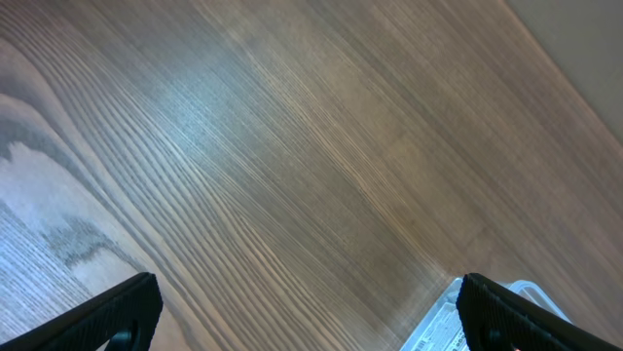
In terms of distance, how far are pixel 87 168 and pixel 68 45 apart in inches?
5.16

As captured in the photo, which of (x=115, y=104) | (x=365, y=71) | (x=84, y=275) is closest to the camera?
(x=84, y=275)

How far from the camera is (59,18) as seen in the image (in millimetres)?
326

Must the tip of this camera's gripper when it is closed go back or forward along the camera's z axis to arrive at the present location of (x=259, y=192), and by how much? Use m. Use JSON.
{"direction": "forward", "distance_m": 0.253}

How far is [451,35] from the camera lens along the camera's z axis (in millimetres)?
443

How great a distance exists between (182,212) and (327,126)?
0.188m

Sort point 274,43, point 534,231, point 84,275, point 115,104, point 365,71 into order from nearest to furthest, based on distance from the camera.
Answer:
1. point 84,275
2. point 115,104
3. point 274,43
4. point 365,71
5. point 534,231

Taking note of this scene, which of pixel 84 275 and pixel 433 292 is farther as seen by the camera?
pixel 433 292

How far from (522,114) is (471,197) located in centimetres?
15.6

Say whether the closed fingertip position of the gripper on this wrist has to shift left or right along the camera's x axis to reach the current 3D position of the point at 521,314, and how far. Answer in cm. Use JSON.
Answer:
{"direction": "right", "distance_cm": 4.6}

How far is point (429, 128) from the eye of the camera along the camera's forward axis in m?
0.412

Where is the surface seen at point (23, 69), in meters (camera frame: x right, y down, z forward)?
(-0.287, -0.106, 0.311)

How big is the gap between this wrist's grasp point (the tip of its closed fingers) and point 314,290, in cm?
26.8

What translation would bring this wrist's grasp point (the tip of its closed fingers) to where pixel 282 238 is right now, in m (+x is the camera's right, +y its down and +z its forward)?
(-0.032, 0.034, 0.252)

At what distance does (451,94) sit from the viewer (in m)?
0.428

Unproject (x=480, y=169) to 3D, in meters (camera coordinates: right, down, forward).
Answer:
(0.225, -0.010, 0.422)

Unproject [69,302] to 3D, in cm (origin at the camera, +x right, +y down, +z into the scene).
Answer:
(-22.8, 11.8, 29.4)

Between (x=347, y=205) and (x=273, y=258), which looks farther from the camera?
(x=347, y=205)

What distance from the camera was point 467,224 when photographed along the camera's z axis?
15.94 inches

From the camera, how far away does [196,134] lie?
0.341 m

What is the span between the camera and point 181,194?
1.080 ft

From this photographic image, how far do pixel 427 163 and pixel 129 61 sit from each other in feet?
1.199

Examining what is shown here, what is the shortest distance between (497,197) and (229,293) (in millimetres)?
361

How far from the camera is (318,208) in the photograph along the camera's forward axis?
1.187ft

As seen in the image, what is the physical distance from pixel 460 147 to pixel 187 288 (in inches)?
14.63

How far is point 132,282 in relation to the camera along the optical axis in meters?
0.083

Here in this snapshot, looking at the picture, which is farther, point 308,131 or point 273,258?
point 308,131
